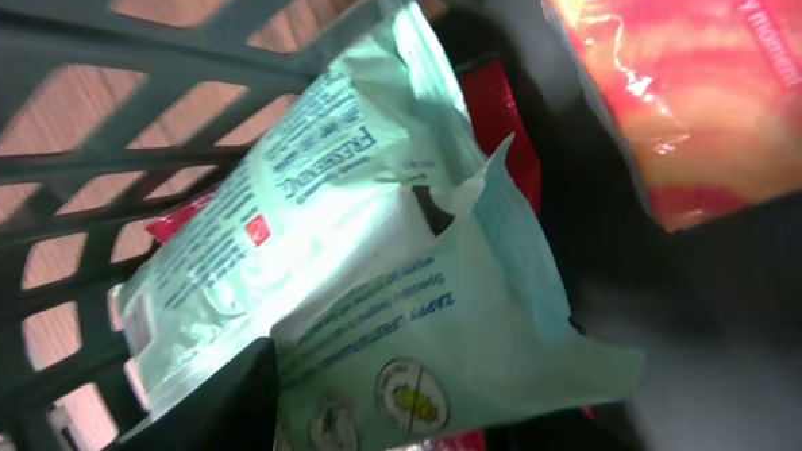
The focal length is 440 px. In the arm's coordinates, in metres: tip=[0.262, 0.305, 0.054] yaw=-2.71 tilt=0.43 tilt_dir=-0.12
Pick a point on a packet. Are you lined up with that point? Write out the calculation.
Packet: at (311, 216)
Spot straight below the gripper: (369, 363)
Error right in the picture ~ -0.007 m
Error up in the picture ~ 0.035 m
Picture right, in the arm's axes = (cos(yaw), sin(yaw)) = (cos(-2.71), sin(-2.71)) = (-0.908, -0.418)
Picture up, in the arm's axes = (-sin(yaw), cos(yaw)) = (0.418, -0.908)
Move = error right * picture right + error up * picture up = -0.007 * (-0.908, -0.418) + 0.035 * (0.418, -0.908) = (0.021, -0.029) m
Goal = tip + move = (0.262, 0.305) + (0.021, -0.029) = (0.283, 0.276) m
Length of the move = sqrt(0.021**2 + (-0.029)**2) = 0.036 m
Lined up (within 0.02 m)? 0.036 >= 0.02, so no
